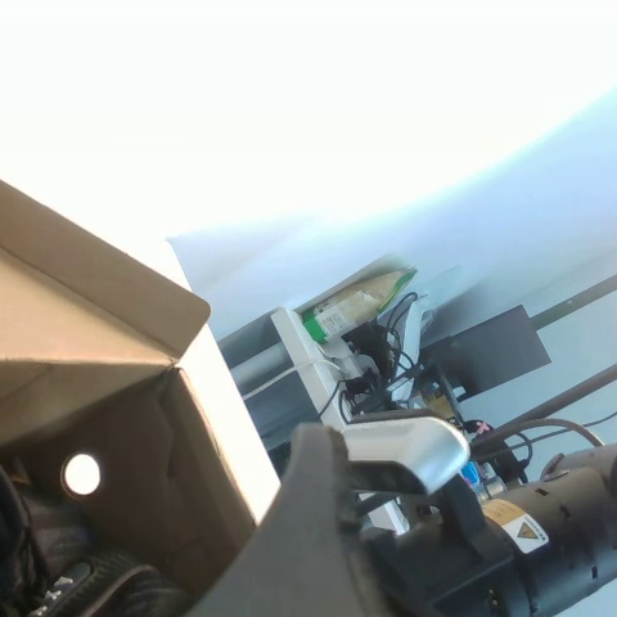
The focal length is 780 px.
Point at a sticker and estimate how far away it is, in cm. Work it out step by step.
Location: (522, 527)
Edges: (491, 500), (540, 547)
Size in the image = sqrt((540 - 491)^2 + (547 - 500)^2) = 68 px
Actual size: about 3.1 cm
Depth = focal length * actual size / size in the image = 780 * 3.1 / 68 = 35.6 cm
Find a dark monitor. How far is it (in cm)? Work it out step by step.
Location: (480, 359)
Edges: (444, 373), (536, 334)
Size in the image = sqrt((536 - 444)^2 + (373 - 334)^2) = 100 px
Actual size: about 26.8 cm
Depth = focal length * actual size / size in the image = 780 * 26.8 / 100 = 209.0 cm
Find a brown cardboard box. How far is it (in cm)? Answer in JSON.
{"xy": [8, 333], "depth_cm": 35.4}
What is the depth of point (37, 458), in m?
0.504
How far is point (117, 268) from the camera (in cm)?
51.3
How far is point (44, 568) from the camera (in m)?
0.370
